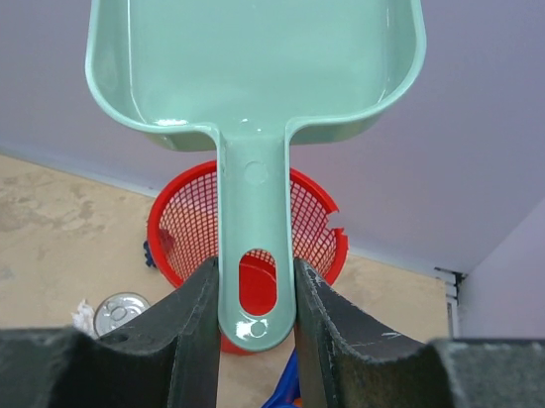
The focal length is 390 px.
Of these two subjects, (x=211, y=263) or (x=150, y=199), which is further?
(x=150, y=199)

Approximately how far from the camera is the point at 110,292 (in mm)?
637

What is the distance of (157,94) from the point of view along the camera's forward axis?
0.603ft

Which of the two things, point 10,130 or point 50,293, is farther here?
point 10,130

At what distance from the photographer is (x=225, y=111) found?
181 mm

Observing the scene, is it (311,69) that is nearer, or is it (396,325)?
(311,69)

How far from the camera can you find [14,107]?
75.8 cm

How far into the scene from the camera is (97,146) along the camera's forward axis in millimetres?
773

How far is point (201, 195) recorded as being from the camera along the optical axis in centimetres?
60.3

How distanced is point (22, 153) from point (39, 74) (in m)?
0.225

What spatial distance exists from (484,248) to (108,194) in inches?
28.43

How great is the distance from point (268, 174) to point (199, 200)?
444 millimetres

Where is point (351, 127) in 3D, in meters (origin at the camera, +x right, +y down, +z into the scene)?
(0.031, -0.031, 0.158)

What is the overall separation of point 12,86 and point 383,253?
0.777m

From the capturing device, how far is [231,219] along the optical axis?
0.147 metres

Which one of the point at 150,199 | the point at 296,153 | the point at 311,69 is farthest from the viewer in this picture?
the point at 150,199

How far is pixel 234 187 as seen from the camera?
0.151 m

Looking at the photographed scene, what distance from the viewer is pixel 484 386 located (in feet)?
0.104

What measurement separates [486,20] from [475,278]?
0.461 metres

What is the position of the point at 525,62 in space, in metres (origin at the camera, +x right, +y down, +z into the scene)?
(0.305, -0.170, 0.479)

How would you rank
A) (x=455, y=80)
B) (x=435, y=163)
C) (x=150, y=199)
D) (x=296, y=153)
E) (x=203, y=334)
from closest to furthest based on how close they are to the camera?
(x=203, y=334), (x=455, y=80), (x=435, y=163), (x=296, y=153), (x=150, y=199)

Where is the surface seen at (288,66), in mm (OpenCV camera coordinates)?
(7, -63, 183)

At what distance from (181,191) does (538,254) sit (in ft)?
1.710
